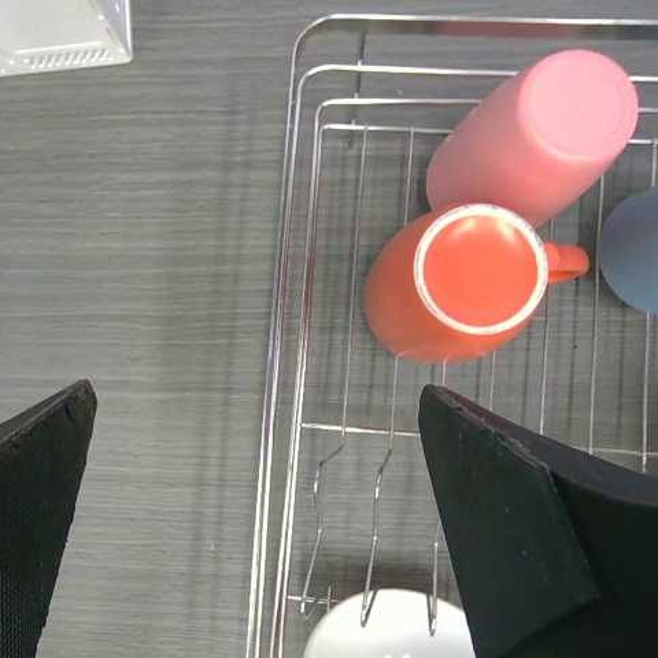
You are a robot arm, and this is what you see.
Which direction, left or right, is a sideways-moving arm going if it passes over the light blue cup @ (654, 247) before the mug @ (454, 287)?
left
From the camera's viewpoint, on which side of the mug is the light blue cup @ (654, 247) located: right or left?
right
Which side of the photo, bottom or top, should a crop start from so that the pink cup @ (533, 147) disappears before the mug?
top
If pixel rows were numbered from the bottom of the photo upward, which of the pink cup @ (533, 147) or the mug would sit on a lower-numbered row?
the mug
